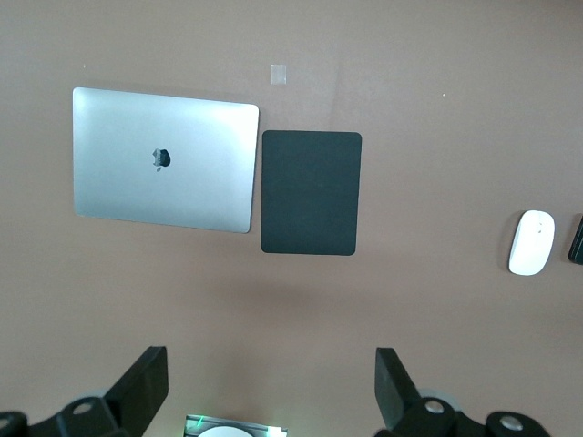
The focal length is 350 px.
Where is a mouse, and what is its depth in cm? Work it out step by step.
Pixel: (535, 231)
Edge pixels: (524, 275), (541, 211)
Apparent size = sqrt((541 - 524)**2 + (275 - 211)**2) = 66 px
True size ~ 11.2 cm
Depth = focal length * true size / apparent size = 350 * 11.2 / 66 = 59.4 cm
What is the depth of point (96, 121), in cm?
57.3
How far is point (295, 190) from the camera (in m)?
0.593
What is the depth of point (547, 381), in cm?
64.9
